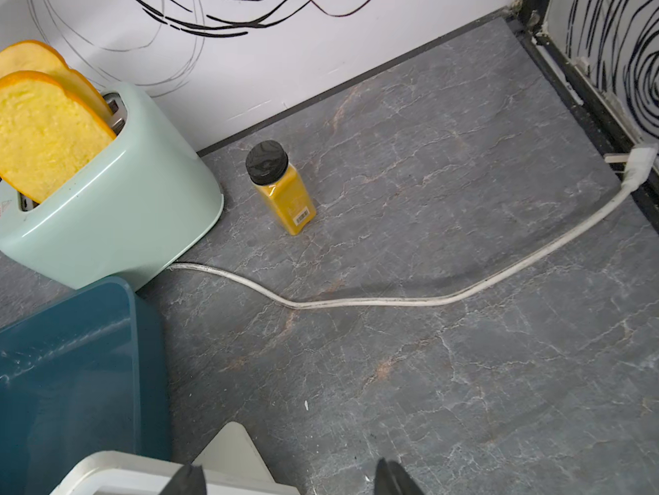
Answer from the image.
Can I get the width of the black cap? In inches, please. Just about 1.6 in.
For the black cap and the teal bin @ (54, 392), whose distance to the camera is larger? the teal bin
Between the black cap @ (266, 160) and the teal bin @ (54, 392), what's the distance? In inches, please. My estimate is 16.4 in.
